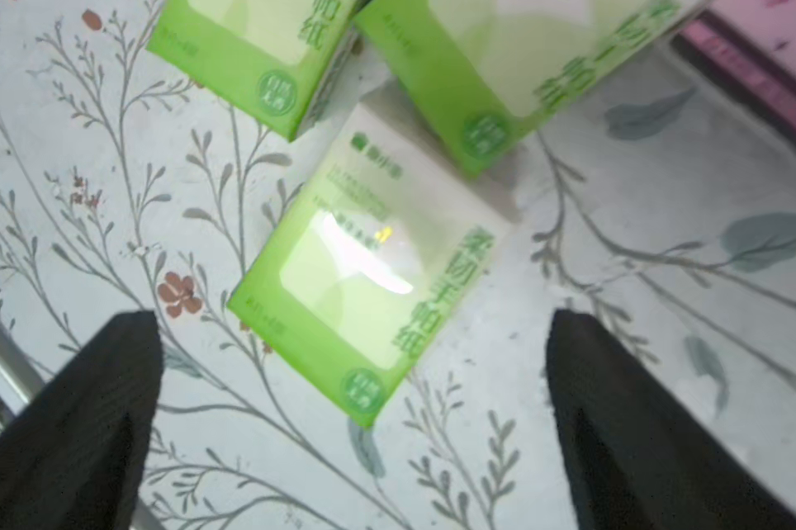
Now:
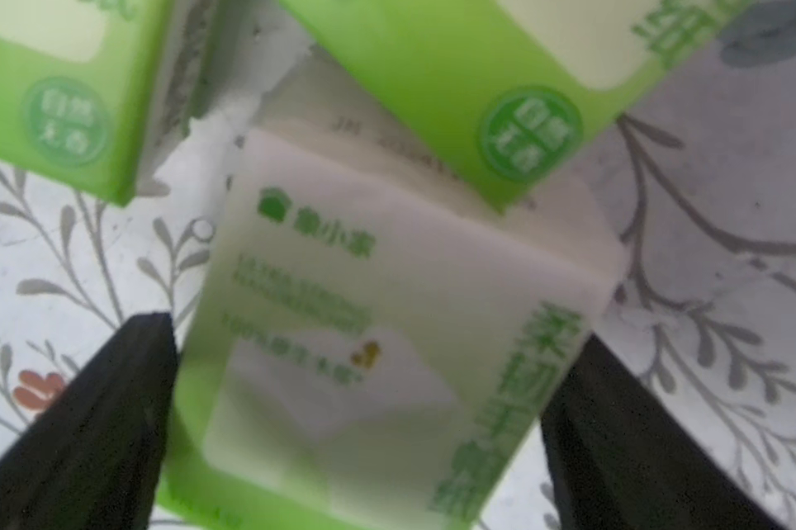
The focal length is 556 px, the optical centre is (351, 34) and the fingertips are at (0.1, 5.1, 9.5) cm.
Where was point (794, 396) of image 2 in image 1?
[653, 365]
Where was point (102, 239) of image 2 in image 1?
[244, 188]
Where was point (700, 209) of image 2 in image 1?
[595, 222]
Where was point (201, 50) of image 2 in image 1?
[334, 79]
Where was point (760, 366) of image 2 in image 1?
[631, 338]
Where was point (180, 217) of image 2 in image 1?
[294, 180]
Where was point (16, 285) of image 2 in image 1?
[183, 210]
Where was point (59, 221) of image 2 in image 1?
[221, 172]
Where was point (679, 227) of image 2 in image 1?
[583, 233]
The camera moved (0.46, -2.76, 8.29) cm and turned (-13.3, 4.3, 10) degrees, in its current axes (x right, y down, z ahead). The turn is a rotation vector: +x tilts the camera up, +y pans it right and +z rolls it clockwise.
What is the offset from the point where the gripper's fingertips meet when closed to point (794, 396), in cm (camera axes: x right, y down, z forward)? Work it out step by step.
Match in image 1: (653, 365)
Lens distortion: small
Corrected for the turn = (653, 365) rotated by (13.3, -4.3, -10) degrees = (613, 156)
Disparity in y = 156 - 396 = -240 px
Pixels from centre = 156 - 34 = 122 px
Depth = (focal length × move down - pixels from centre × move ahead) / disparity = (556 × (-2.76) - 122 × 8.29) / (-240) = (-1534.56 - 1011.38) / (-240) = -2545.94 / (-240) = 10.6 cm
Right of the camera ≈ 8.5 cm
Down from the camera ≈ 6.5 cm
Offset = (right, down, depth) - fingertips = (8.5, 6.5, 10.6) - (0.1, 5.1, 9.5) = (8.4, 1.4, 1.1) cm
Between the fingers? no
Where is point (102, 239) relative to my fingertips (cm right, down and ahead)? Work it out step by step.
Match in image 1: (244, 188)
Lens distortion: small
Corrected for the turn = (244, 188) rotated by (13.3, -4.3, -10) degrees = (222, 76)
Disparity in y = 76 - 239 = -163 px
Pixels from centre = 76 - 34 = 42 px
Depth = (focal length × move down - pixels from centre × move ahead) / disparity = (556 × (-2.76) - 42 × 8.29) / (-163) = (-1534.56 - 348.18) / (-163) = -1882.74 / (-163) = 11.6 cm
Right of the camera ≈ -5.2 cm
Down from the camera ≈ 4.0 cm
Offset = (right, down, depth) - fingertips = (-5.2, 4.0, 11.6) - (0.1, 5.1, 9.5) = (-5.3, -1.1, 2.1) cm
Between the fingers? no
